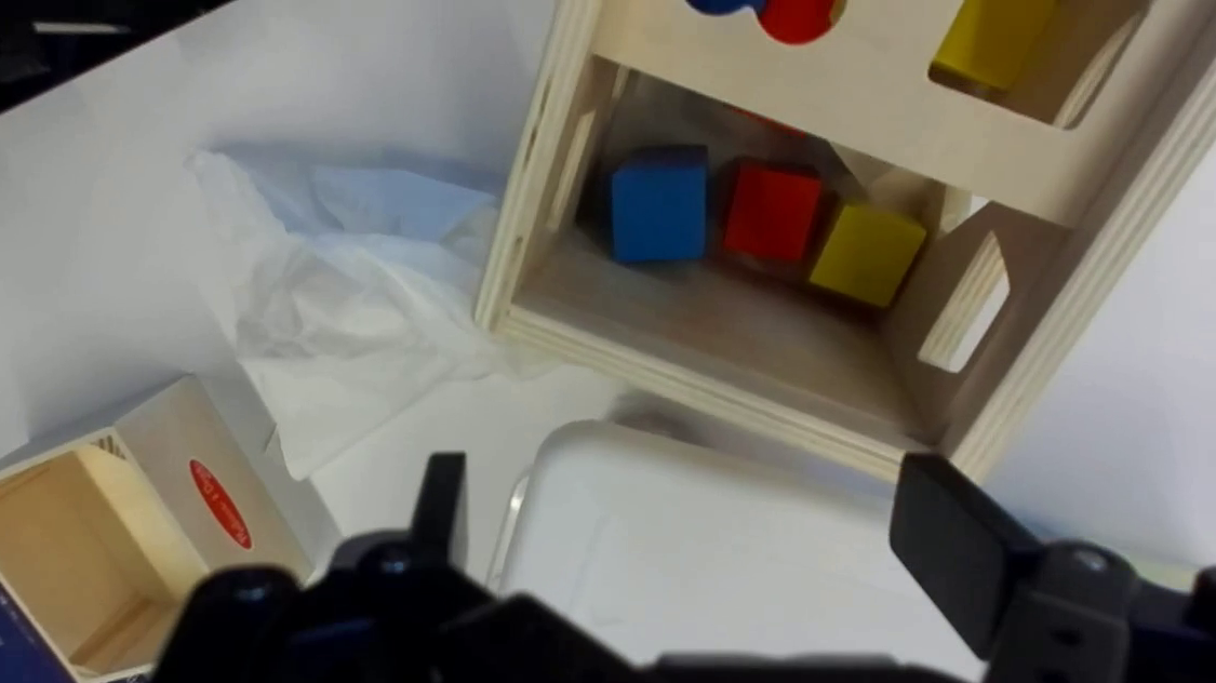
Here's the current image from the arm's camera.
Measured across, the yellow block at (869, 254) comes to 0.03 meters.
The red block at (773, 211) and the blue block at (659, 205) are 0.05 meters apart.
